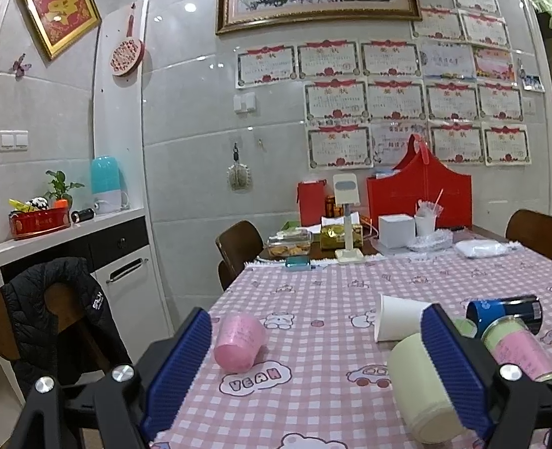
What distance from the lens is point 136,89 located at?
1365 mm

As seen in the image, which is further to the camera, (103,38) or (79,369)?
(103,38)

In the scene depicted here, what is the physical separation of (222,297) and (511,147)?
141.6 centimetres

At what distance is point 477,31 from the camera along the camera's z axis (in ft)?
3.36

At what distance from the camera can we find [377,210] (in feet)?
3.61

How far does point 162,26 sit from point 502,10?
181.1 cm

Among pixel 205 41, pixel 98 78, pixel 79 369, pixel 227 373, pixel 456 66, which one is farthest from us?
pixel 98 78

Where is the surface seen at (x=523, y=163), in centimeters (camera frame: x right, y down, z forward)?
(118.9, -30.9, 110.2)

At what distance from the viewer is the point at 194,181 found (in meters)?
1.42

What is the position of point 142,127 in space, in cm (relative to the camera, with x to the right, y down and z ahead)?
(-70.4, -49.6, 141.8)

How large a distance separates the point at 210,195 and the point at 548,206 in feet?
5.69

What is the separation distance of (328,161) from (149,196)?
0.91 m

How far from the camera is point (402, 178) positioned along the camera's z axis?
1.05m

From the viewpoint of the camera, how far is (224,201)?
1.41 metres

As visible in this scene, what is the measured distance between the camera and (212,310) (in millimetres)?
587

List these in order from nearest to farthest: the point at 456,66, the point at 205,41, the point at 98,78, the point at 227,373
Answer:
the point at 227,373 < the point at 456,66 < the point at 205,41 < the point at 98,78

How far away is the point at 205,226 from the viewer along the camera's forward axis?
1453mm

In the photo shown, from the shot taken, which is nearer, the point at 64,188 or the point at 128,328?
the point at 64,188

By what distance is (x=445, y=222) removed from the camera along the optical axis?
1.04 metres

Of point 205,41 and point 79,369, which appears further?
point 205,41

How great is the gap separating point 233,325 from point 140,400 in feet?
1.16

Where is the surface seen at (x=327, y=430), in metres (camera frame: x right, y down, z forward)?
(0.047, 0.213, 0.260)

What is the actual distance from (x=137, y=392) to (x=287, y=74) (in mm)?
1384
